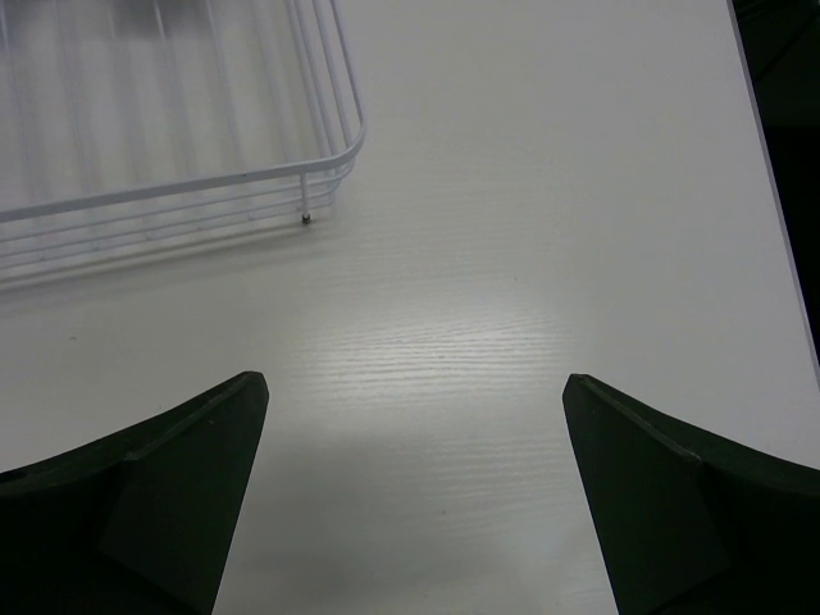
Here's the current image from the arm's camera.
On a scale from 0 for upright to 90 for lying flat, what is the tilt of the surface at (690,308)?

90°.

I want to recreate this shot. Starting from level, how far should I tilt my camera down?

76°.

